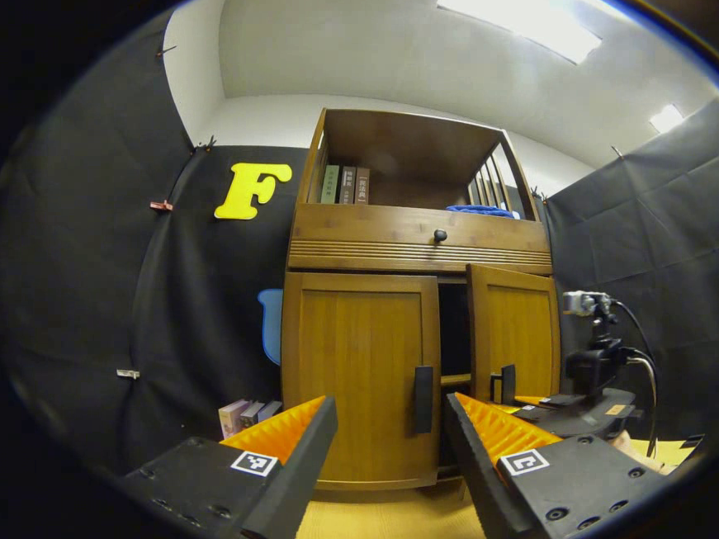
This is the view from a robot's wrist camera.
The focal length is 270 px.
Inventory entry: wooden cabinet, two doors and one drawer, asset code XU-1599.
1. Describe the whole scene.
A brown wooden cabinet with an open top shelf, a drawer and two doors stands in front of black sheeting, and its right door is partly open. Books and something blue are on the shelf, and a yellow letter F hangs to the left. Gripper fingers with orange pads reach in from the bottom, and another dark device with cables is on the right.
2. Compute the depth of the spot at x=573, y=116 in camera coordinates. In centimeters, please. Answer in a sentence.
By my estimate, the spot at x=573, y=116 is 142.9 cm from the camera.
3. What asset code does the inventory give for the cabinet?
The asset code is XU-1599.
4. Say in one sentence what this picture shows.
A gripper with orange-lined fingers faces a brown wooden cabinet in a space hung with black sheeting.
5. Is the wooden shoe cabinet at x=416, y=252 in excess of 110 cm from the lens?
no
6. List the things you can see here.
A wooden cabinet, books, a blue item on the shelf, a yellow letter F, black sheeting, ceiling lights, orange-lined gripper fingers and a dark device with cables.
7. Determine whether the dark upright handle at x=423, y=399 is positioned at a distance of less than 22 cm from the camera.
no
